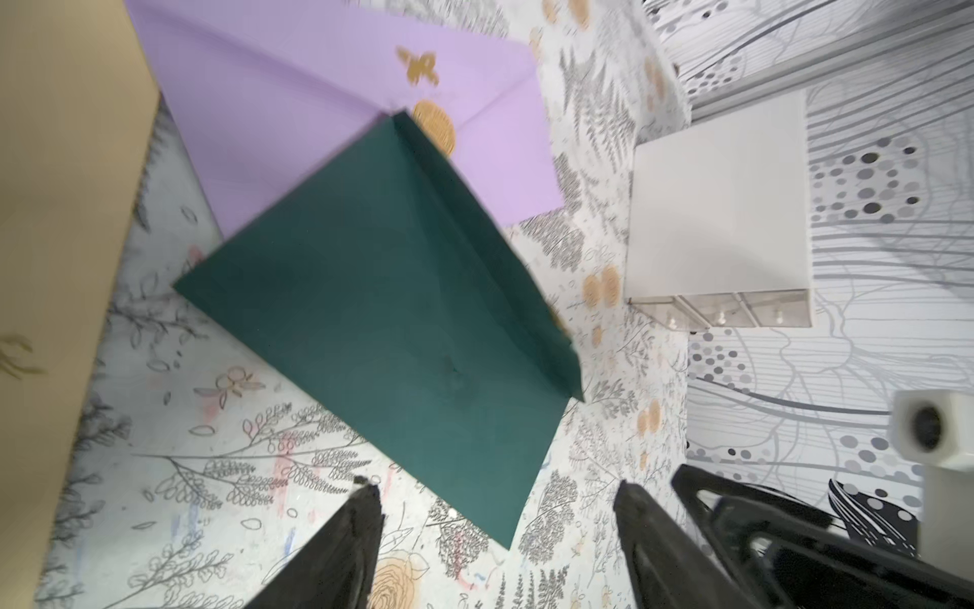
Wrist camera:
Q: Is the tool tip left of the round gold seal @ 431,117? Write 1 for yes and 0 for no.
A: 0
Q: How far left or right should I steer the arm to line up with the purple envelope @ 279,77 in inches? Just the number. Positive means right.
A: -3.2
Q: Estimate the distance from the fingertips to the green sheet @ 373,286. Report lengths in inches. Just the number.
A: 4.0
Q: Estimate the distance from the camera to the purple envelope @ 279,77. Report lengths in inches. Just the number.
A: 5.2
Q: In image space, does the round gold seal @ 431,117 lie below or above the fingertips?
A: above
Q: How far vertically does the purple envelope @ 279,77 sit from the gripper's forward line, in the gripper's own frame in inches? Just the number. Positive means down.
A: -4.0
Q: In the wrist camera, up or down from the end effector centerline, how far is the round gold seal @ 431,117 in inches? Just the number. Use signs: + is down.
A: -3.5
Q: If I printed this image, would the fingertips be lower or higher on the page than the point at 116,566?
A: higher
